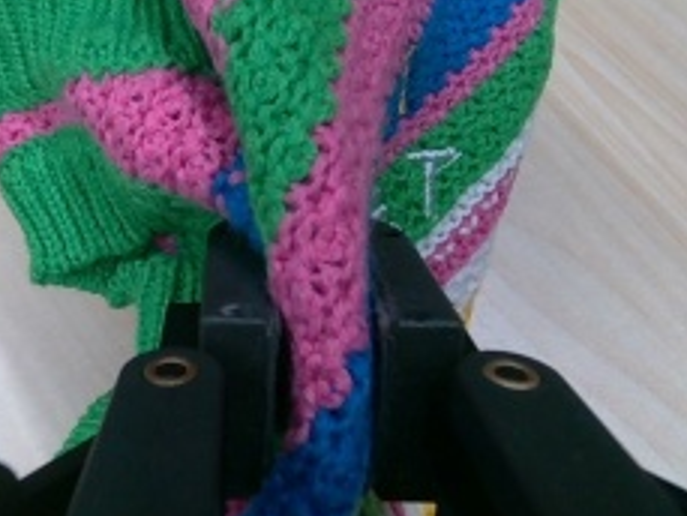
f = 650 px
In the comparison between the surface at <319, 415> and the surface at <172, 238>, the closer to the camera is the surface at <319, 415>.
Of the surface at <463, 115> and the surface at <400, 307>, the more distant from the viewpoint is the surface at <463, 115>.
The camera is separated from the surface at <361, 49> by 8.9cm.
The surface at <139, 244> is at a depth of 12.3cm.
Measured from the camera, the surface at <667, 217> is 23.6cm away.
